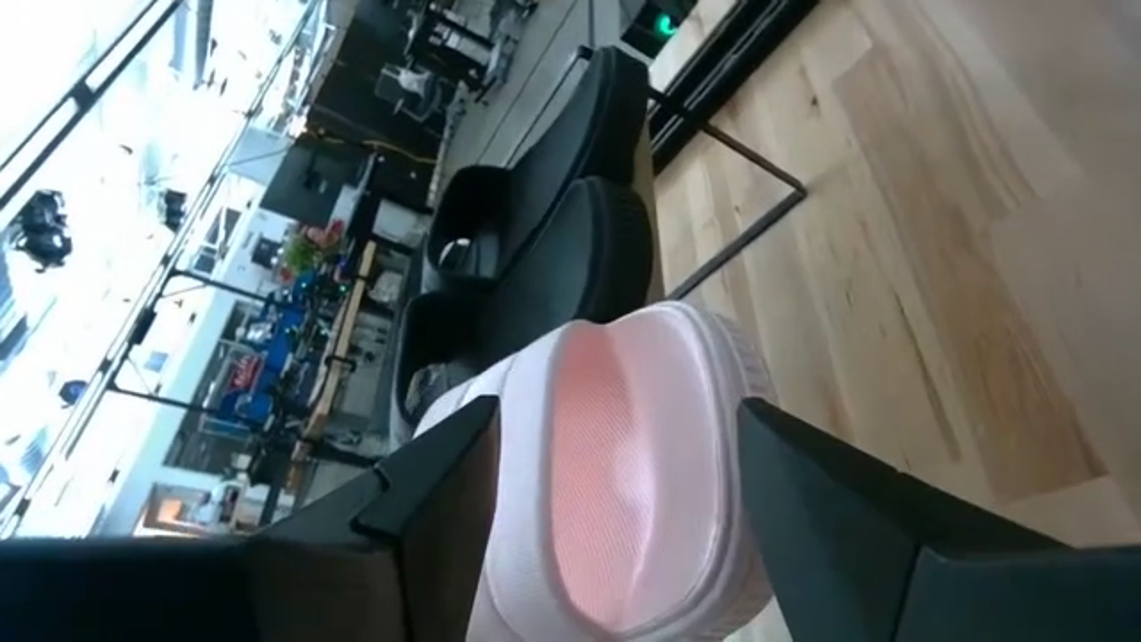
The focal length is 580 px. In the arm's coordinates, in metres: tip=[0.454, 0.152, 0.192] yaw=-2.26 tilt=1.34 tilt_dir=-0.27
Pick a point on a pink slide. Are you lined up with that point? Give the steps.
Pink slide: pixel (624, 562)
Where the gripper would land if lowered vertically: right of the picture
Error right in the picture ≈ -0.041 m
Error up in the picture ≈ -0.007 m
Picture right, in the arm's axes = (cos(yaw), sin(yaw)) = (cos(-2.26), sin(-2.26)) = (-0.636, -0.772)
Picture up, in the arm's axes = (-sin(yaw), cos(yaw)) = (0.772, -0.636)
Move = error right * picture right + error up * picture up = -0.041 * (-0.636, -0.772) + (-0.007) * (0.772, -0.636) = (0.021, 0.036) m
New position = tip + move = (0.454, 0.152) + (0.021, 0.036) = (0.475, 0.188) m
Distance to move = sqrt(0.021^2 + 0.036^2) = 0.042 m
Lined up (within 0.02 m)? 0.042 >= 0.02, so no
